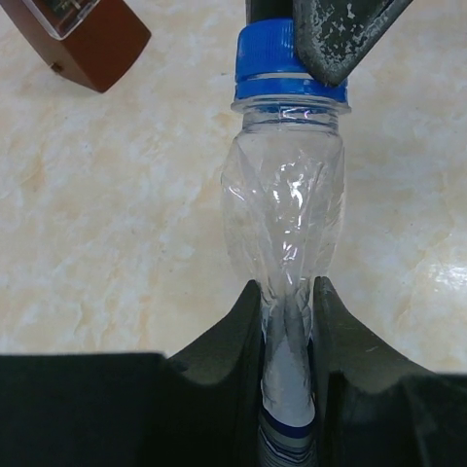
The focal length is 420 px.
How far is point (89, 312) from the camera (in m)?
0.351
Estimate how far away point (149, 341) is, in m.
0.328
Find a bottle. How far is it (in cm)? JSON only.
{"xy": [282, 175], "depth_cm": 11.3}
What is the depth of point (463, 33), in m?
0.379
